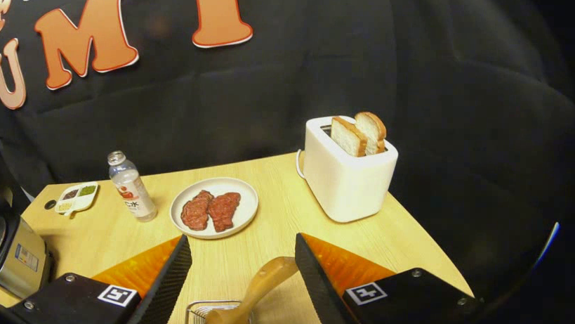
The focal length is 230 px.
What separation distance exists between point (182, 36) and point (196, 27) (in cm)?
5.1

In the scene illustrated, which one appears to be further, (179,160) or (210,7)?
(179,160)

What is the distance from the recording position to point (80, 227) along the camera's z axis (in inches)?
15.07

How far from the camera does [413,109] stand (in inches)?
26.61

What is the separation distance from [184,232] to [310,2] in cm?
76.2

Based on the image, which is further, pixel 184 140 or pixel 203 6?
pixel 184 140

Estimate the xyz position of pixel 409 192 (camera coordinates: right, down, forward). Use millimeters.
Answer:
(474, 144, 767)

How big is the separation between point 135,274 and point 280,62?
651mm

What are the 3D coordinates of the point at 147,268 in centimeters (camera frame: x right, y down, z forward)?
(-6.8, 6.7, 8.9)

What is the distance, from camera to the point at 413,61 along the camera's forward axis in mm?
608

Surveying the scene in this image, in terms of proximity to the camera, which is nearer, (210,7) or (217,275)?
(217,275)

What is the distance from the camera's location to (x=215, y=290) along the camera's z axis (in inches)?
11.99

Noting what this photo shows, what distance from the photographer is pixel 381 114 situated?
78.1 cm

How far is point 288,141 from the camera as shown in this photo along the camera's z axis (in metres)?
0.75

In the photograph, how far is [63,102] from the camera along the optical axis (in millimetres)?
422

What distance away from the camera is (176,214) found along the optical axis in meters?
0.45

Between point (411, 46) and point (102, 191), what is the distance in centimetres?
116.1

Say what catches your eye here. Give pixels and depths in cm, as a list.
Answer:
- counter (281,211): 48.0 cm
